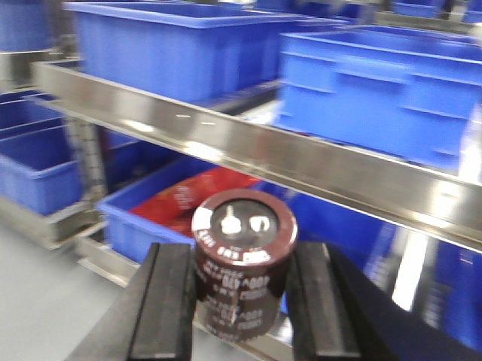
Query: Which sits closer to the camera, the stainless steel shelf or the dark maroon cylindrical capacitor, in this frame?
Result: The dark maroon cylindrical capacitor
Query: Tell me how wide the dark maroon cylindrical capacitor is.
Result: 2.7 cm
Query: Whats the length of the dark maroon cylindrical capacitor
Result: 4.5 cm
